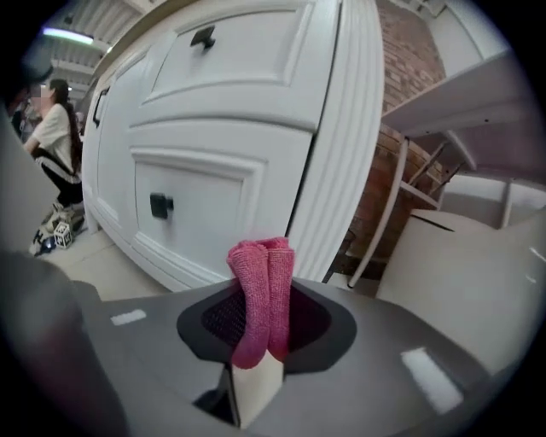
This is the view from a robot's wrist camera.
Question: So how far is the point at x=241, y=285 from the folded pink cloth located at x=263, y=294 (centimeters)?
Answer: Estimated: 1.6 centimeters.

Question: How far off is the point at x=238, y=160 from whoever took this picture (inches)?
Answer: Roughly 4.3 inches.

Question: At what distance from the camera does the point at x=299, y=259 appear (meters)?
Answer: 0.122 meters from the camera.

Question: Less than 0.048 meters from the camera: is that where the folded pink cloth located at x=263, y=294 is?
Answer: No.

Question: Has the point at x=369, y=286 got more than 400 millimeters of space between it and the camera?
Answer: Yes.

